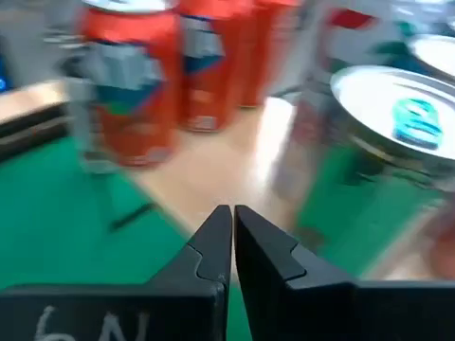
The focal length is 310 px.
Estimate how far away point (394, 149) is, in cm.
8.5
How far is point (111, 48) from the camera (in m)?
0.18
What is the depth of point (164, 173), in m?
0.25
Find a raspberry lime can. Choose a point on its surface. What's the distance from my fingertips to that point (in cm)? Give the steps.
Where the fingertips would meet: pixel (239, 221), depth ≈ 10.9 cm
Raspberry lime can: pixel (131, 28), depth ≈ 17.6 cm
Forward = object depth - fingertip depth = 17.6 - 10.9 = 6.7 cm
Right of the fingertips ≈ -5.5 cm
Down from the fingertips ≈ -9.9 cm
Distance = sqrt(forward^2 + right^2 + down^2) = sqrt(6.7^2 + (-5.5)^2 + (-9.9)^2) = 13.2 cm
